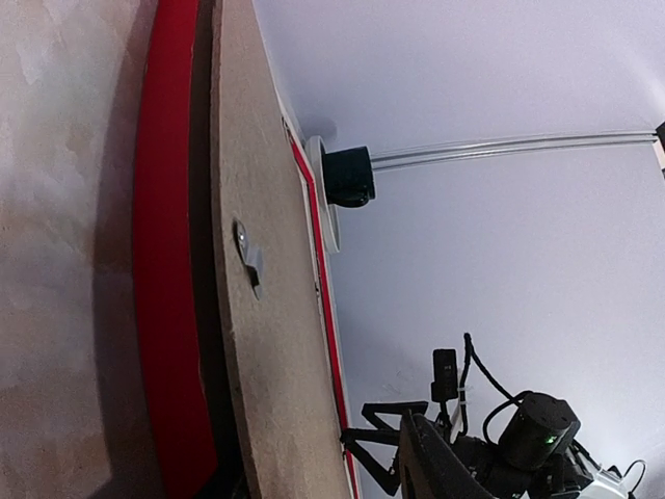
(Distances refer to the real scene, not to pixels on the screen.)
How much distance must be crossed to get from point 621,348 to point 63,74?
3.202 ft

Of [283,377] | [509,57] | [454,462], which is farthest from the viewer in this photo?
[509,57]

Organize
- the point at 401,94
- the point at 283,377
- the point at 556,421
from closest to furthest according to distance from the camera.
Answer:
the point at 283,377 → the point at 556,421 → the point at 401,94

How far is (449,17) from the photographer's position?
37.5 cm

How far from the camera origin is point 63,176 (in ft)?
0.232

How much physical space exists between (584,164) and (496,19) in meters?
0.555

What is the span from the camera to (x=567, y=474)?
278 millimetres

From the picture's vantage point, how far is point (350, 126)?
636 millimetres

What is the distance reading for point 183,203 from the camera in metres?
0.096

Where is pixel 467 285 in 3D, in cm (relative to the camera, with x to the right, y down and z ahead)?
(27.5, 7.2, 72.1)

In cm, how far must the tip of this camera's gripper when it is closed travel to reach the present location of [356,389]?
64.5

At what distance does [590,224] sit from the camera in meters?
0.712

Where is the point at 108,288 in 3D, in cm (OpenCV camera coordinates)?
(-6.0, 1.0, 8.4)

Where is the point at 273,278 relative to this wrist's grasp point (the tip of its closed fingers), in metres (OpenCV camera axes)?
(-0.025, -0.039, 0.053)

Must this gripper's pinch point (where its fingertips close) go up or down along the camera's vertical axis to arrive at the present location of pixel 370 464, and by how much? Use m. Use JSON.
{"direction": "down", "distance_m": 0.156}

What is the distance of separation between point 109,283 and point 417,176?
765mm

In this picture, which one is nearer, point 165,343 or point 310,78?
point 165,343

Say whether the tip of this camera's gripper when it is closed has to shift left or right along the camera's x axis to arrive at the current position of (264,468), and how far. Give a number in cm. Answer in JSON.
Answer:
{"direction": "left", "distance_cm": 1.8}

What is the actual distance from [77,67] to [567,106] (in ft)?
2.644

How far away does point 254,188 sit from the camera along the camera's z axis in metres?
0.131

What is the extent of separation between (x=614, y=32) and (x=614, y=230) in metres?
0.499

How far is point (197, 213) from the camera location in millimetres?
98

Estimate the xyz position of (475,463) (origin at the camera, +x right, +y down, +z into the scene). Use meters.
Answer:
(0.142, 0.212, 0.306)

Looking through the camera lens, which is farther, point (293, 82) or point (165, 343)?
point (293, 82)

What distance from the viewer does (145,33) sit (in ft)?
0.361

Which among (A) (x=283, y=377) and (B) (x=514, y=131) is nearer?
(A) (x=283, y=377)
